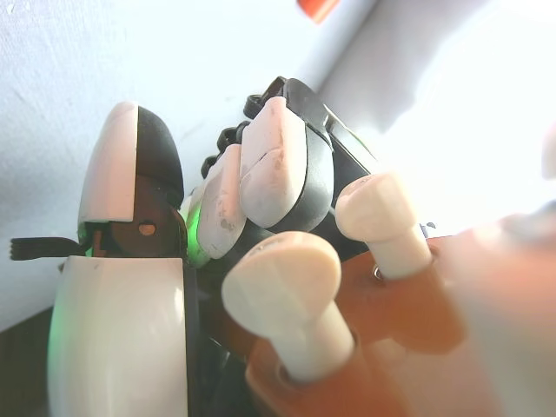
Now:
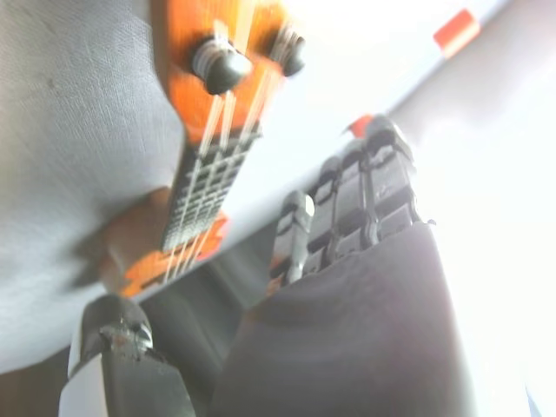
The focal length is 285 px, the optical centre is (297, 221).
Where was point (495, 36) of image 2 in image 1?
[384, 14]
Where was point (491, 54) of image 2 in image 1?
[383, 31]
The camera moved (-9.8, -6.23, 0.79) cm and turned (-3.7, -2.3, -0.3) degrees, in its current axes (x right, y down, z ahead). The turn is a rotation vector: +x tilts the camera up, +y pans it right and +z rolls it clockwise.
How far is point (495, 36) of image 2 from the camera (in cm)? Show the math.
Match in image 1: (384, 14)
Lens distortion: small
Corrected for the turn = (384, 14) rotated by (3.7, 2.3, 0.3) degrees = (403, -18)
Parallax in x = 403 - 495 = -92 px
Pixels from centre = 403 - 297 = 106 px
Depth = (focal length * move right - pixels from centre * move ahead) / parallax = (285 * (-9.8) - 106 * 0.79) / (-92) = (-2793 - 83.74) / (-92) = -2876.74 / (-92) = 31.3 cm
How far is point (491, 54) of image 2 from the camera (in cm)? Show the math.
Match in image 1: (383, 31)
Lens distortion: small
Corrected for the turn = (383, 31) rotated by (3.7, 2.3, 0.3) degrees = (401, 1)
Parallax in x = 401 - 491 = -90 px
Pixels from centre = 401 - 297 = 104 px
Depth = (focal length * move right - pixels from centre * move ahead) / parallax = (285 * (-9.8) - 104 * 0.79) / (-90) = (-2793 - 82.16) / (-90) = -2875.16 / (-90) = 31.9 cm
